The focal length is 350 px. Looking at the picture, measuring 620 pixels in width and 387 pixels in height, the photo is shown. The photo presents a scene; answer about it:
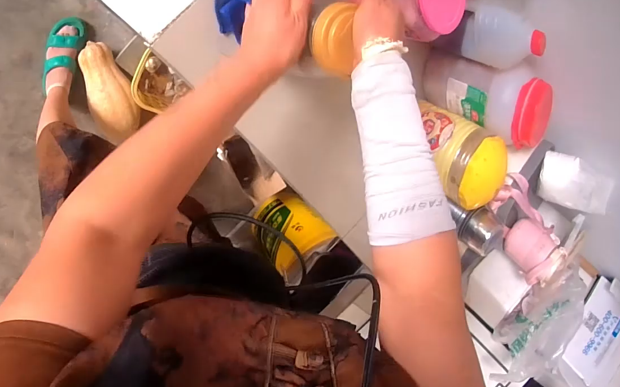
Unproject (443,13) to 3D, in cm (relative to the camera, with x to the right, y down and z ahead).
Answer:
(21.5, -25.7, 44.2)

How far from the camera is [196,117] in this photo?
0.918 feet

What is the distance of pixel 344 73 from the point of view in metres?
0.37

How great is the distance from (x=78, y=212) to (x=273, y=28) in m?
0.25

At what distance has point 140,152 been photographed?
0.833 ft

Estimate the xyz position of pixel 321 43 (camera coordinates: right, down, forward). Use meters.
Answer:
(0.018, -0.157, 0.347)

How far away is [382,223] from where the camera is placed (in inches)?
13.07

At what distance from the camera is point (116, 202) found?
0.23 m

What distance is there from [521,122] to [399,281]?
459mm

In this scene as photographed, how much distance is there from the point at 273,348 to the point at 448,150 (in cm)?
50.3

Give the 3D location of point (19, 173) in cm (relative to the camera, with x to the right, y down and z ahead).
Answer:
(-92.6, -6.4, 83.5)

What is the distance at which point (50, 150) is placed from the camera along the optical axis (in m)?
0.54

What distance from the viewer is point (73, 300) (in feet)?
0.57

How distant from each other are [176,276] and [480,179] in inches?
20.31

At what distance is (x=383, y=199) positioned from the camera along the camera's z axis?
32.9 centimetres

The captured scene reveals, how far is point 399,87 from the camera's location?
1.050ft

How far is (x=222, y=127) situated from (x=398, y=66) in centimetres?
18.3
